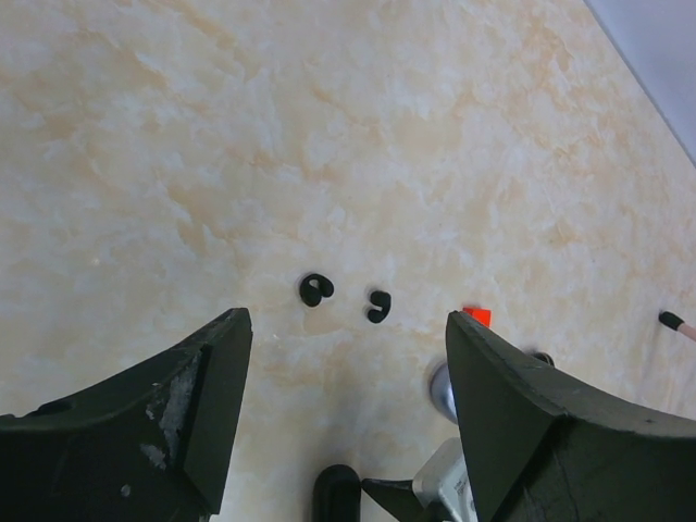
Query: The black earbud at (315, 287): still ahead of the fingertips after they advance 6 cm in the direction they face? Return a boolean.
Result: True
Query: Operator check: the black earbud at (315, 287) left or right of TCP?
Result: Should be left.
